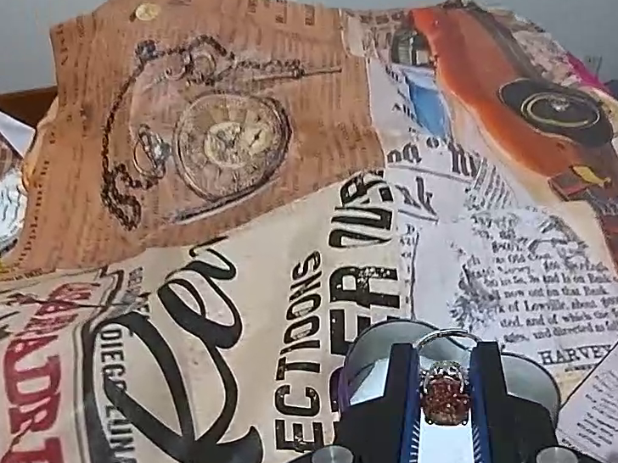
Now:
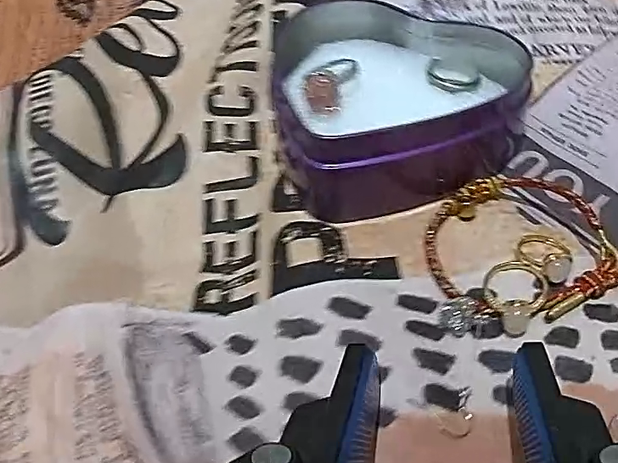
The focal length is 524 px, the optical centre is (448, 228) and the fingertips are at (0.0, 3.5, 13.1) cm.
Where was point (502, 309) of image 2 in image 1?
out of view
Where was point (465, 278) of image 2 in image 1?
out of view
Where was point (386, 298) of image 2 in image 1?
out of view
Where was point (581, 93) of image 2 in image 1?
[596, 400]
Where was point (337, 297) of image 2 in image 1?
out of view
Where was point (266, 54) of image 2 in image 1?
[326, 357]
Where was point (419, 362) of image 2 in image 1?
out of view
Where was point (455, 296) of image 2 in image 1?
out of view
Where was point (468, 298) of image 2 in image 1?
out of view
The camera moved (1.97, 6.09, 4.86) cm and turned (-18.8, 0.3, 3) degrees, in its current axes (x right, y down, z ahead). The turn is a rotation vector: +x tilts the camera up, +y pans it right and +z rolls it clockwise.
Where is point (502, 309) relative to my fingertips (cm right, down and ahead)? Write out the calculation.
Same point in image 1: out of view, so can't triangulate
Depth by eye ≈ 15.2 cm
Right of the camera = (x − centre x) × depth ÷ focal length = (502 − 448) × 15.2 ÷ 524 = 1.6 cm
Down from the camera = (y − centre y) × depth ÷ focal length = (309 − 228) × 15.2 ÷ 524 = 2.3 cm
From the fingertips = (right, down, depth) − fingertips = (1.6, 2.3, 15.2) − (0.0, 3.5, 13.1) = (1.6, -1.2, 2.1) cm
Would closing now pinch that exact spot? no
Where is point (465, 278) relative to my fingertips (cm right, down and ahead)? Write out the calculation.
Same point in image 1: out of view, so can't triangulate
Depth by eye ≈ 15.9 cm
Right of the camera = (x − centre x) × depth ÷ focal length = (465 − 448) × 15.9 ÷ 524 = 0.5 cm
Down from the camera = (y − centre y) × depth ÷ focal length = (278 − 228) × 15.9 ÷ 524 = 1.5 cm
From the fingertips = (right, down, depth) − fingertips = (0.5, 1.5, 15.9) − (0.0, 3.5, 13.1) = (0.5, -2.0, 2.8) cm
Would closing now pinch that exact spot? no
